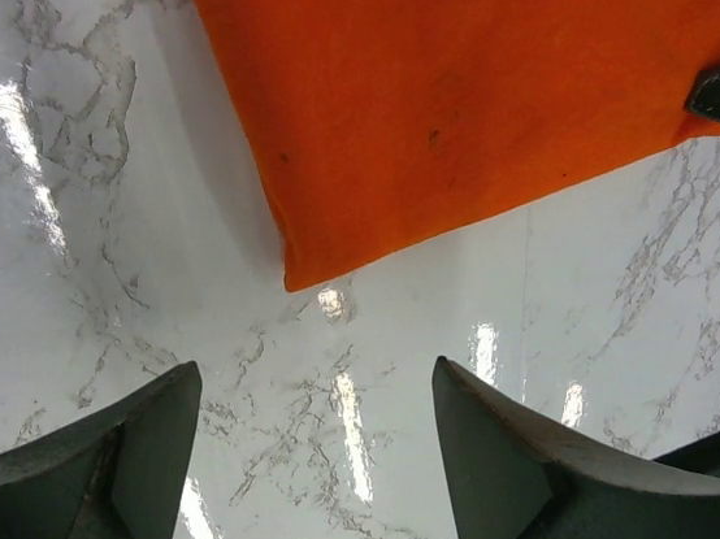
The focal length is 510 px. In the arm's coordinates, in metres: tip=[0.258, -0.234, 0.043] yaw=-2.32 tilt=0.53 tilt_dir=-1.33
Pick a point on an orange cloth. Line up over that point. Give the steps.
Orange cloth: at (406, 120)
Spot straight below the gripper: (283, 322)
Gap right in the picture ≈ 0.034 m
Gap up in the picture ≈ 0.068 m
Picture right, in the arm's axes = (cos(yaw), sin(yaw)) = (cos(-2.32), sin(-2.32)) = (-0.681, -0.732)
Picture up, in the arm's axes = (-sin(yaw), cos(yaw)) = (0.732, -0.681)
Move = gap right × picture right + gap up × picture up = 0.034 × (-0.681, -0.732) + 0.068 × (0.732, -0.681) = (0.027, -0.071) m
Goal = tip + move = (0.258, -0.234) + (0.027, -0.071) = (0.285, -0.305) m
Length of the move = √(0.027² + (-0.071)²) = 0.076 m
Lined up already (within 0.02 m)? 0.076 ≥ 0.02, so no
